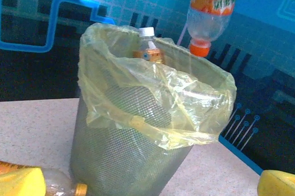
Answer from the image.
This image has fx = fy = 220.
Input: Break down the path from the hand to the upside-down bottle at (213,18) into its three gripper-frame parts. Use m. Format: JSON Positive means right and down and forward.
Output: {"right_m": 0.082, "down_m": -0.041, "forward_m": 0.242}
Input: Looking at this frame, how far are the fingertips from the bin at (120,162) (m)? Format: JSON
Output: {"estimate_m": 0.256}
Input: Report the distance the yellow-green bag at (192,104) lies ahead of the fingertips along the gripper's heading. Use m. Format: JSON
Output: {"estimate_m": 0.164}
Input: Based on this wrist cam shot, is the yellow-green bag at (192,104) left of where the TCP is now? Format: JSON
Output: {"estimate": false}
